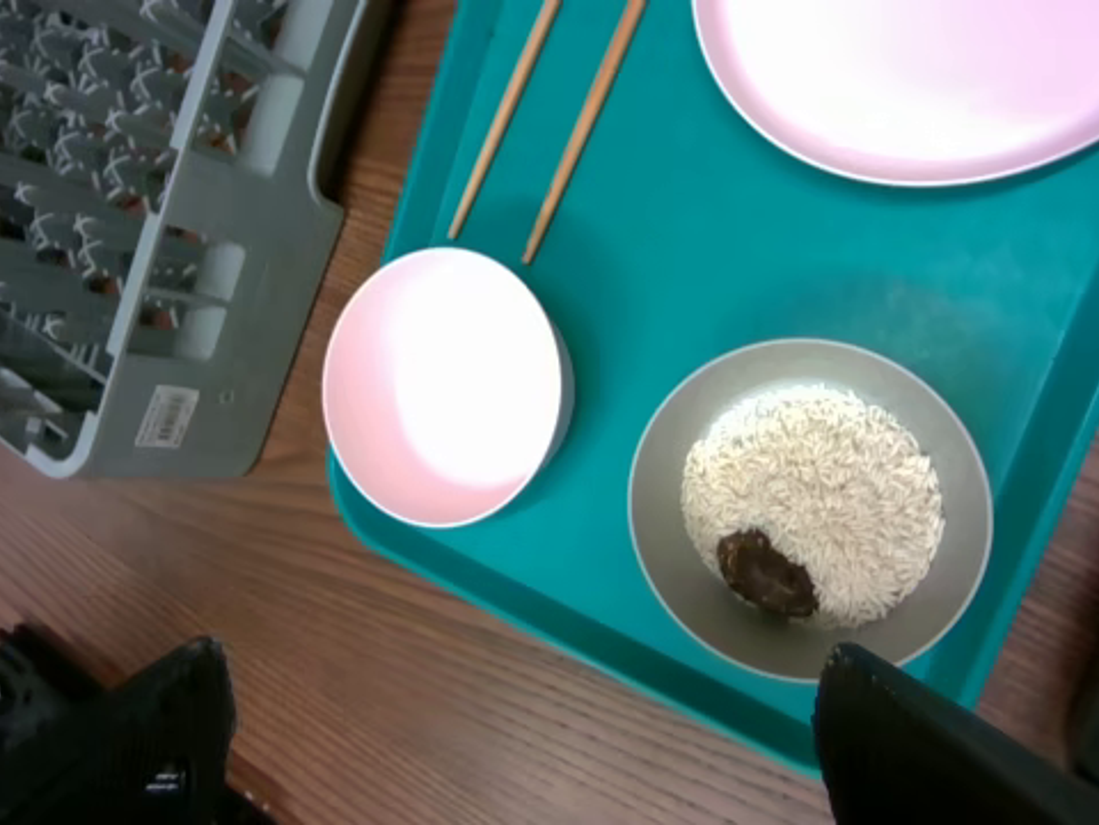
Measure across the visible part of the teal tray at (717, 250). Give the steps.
Real span: about 26.6 cm
Opposite edges: (508, 133), (1096, 427)
Span in the image = sqrt((1096 - 508)^2 + (427 - 133)^2) = 657 px
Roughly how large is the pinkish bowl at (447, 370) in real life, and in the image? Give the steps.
Real span: about 11.6 cm
Opposite edges: (351, 479), (532, 297)
Span in the image = sqrt((532 - 351)^2 + (479 - 297)^2) = 257 px
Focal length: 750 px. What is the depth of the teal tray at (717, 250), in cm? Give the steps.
Depth = focal length * real span / span in the image = 750 * 26.6 / 657 = 30.4 cm
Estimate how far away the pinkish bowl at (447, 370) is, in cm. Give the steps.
Depth = focal length * real span / span in the image = 750 * 11.6 / 257 = 33.9 cm
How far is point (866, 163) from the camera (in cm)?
28.2
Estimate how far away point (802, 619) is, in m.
0.283
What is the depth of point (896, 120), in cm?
28.2
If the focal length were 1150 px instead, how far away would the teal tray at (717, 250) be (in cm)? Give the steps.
Depth = focal length * real span / span in the image = 1150 * 26.6 / 657 = 46.6 cm
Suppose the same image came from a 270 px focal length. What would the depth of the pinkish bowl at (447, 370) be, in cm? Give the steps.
Depth = focal length * real span / span in the image = 270 * 11.6 / 257 = 12.2 cm
